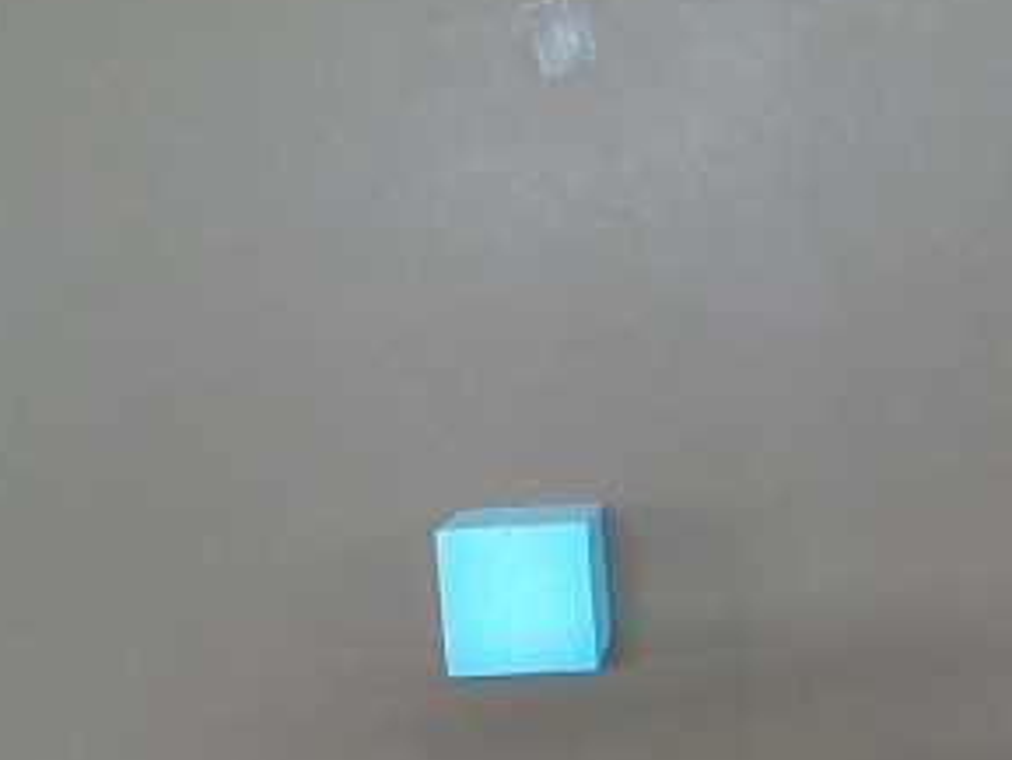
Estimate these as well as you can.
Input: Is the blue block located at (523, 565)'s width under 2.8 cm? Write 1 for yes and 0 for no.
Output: 0
